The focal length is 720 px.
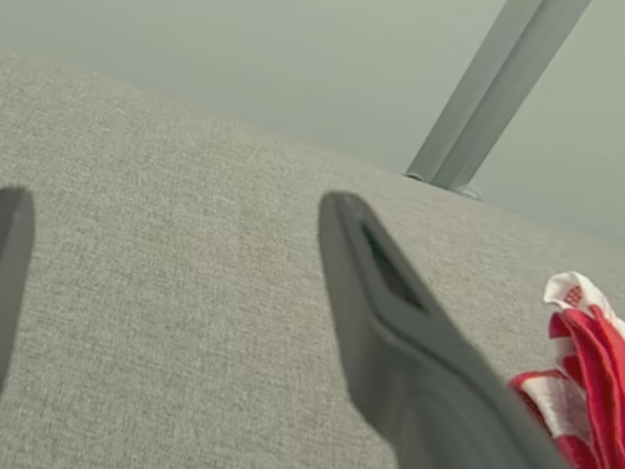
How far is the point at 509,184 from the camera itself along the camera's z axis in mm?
843

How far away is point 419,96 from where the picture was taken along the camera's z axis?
76.8cm

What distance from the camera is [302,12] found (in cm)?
70.4

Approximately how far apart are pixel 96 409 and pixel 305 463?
0.071 metres

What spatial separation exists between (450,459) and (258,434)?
0.594 feet

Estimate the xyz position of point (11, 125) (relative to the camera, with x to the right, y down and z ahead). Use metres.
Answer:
(-0.144, -0.053, 0.325)

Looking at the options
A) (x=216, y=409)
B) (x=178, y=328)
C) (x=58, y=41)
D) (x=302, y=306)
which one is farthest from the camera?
(x=58, y=41)

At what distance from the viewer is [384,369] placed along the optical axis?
0.278 feet

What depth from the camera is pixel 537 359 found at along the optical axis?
13.89 inches

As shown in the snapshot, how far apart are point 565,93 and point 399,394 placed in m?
0.761

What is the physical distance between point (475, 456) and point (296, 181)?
33.6 cm

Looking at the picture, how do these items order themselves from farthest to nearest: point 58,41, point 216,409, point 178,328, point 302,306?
1. point 58,41
2. point 302,306
3. point 178,328
4. point 216,409

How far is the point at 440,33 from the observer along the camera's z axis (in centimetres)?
73.1

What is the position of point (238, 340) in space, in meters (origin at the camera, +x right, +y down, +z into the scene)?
(-0.028, 0.040, 0.277)

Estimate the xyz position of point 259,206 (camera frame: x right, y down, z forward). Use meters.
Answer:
(-0.026, -0.014, 0.361)

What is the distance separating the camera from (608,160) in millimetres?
833

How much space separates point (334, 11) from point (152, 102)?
339 millimetres

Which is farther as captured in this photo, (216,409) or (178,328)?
(178,328)

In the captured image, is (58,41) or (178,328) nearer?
(178,328)

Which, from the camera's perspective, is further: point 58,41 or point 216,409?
point 58,41

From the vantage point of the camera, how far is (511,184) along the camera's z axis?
2.768 ft

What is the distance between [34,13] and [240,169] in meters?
0.420

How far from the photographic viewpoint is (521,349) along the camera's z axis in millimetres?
354
